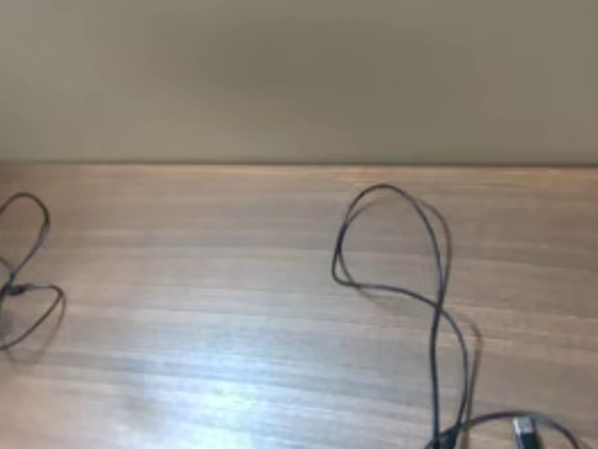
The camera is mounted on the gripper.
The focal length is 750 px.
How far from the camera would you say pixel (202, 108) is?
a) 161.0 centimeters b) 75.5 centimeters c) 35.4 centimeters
b)
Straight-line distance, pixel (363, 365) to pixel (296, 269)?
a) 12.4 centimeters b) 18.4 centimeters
a)
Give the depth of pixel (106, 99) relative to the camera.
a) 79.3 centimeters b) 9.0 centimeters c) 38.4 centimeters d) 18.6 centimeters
a)
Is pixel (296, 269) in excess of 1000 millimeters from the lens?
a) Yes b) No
b)
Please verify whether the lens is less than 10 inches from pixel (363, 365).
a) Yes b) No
b)
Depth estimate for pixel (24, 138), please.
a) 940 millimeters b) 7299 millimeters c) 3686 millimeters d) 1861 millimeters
a)
